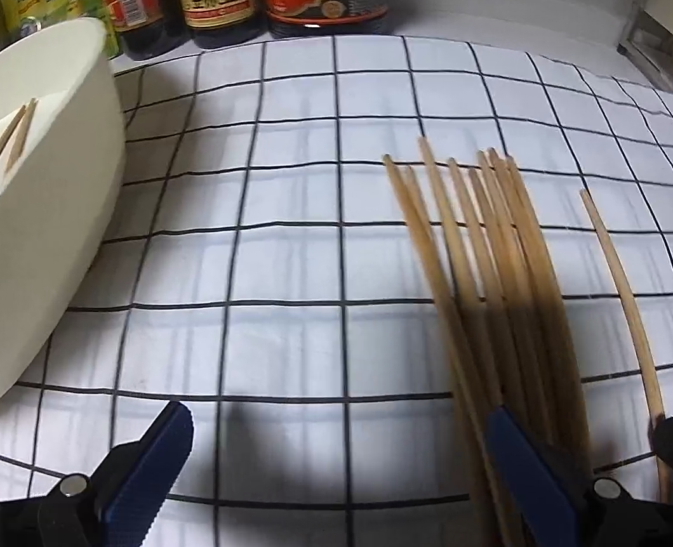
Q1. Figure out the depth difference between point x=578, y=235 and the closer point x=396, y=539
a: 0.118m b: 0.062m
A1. b

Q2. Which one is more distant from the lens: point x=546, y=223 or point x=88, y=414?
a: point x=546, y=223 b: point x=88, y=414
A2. a

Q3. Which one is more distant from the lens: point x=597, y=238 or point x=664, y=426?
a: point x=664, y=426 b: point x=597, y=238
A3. b

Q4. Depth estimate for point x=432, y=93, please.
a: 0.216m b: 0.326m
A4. a

